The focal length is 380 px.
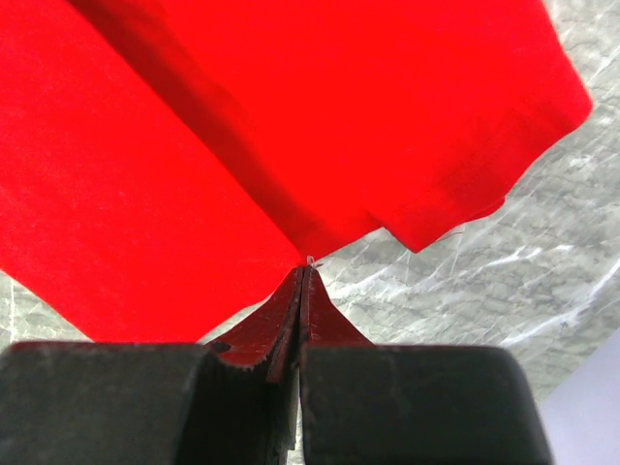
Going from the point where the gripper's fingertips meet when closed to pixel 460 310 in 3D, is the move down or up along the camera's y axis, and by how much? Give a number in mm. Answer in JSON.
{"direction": "down", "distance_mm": 25}

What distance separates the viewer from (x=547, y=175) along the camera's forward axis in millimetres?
170

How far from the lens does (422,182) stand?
0.166m

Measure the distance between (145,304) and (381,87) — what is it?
0.154 meters

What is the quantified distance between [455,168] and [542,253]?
71 millimetres

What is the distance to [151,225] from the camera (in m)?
0.174

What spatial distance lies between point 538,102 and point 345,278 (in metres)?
0.113

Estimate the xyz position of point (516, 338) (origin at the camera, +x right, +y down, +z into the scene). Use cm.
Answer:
(11.4, 6.2, 21.5)

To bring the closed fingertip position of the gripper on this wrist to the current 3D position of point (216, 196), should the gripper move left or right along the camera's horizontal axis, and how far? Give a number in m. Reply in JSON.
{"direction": "left", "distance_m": 0.040}

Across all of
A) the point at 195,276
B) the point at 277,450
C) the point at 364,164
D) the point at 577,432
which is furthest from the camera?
the point at 577,432

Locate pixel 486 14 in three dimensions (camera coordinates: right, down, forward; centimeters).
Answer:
(6.0, -7.7, 13.3)

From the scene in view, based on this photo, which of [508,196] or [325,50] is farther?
[508,196]

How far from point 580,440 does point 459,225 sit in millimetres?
182

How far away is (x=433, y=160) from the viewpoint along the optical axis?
0.162 metres

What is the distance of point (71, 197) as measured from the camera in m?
0.166

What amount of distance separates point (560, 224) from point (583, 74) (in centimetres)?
6.8

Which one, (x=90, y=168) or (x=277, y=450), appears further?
(x=90, y=168)

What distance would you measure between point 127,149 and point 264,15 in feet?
0.255

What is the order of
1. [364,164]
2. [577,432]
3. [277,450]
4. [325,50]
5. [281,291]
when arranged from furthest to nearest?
[577,432] → [364,164] → [325,50] → [281,291] → [277,450]

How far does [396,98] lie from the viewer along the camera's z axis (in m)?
0.151

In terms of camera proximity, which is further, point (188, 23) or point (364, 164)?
point (364, 164)

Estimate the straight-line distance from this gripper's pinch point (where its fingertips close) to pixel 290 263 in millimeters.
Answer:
37

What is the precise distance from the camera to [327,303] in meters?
0.107

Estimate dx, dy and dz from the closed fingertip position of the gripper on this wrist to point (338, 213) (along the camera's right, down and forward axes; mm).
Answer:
(15, -26, 25)

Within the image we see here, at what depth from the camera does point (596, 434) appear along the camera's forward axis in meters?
0.234

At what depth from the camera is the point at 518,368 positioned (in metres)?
0.034

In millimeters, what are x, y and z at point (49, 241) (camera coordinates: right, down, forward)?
(-125, 5, 176)
